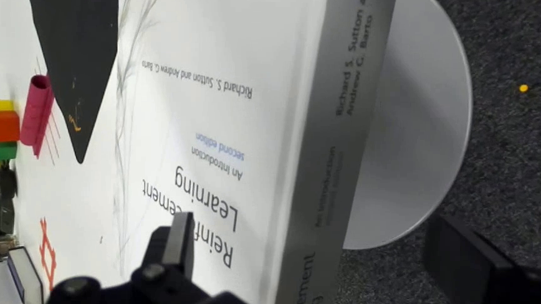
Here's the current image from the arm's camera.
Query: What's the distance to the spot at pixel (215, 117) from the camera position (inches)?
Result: 7.8 inches
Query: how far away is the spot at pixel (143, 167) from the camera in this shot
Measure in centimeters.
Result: 26.3 centimeters
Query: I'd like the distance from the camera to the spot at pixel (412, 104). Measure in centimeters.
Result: 93.1 centimeters
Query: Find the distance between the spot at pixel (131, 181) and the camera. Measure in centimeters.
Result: 28.0 centimeters
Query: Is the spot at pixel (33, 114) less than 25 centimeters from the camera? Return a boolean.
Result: false
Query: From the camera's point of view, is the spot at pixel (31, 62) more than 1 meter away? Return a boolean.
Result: false
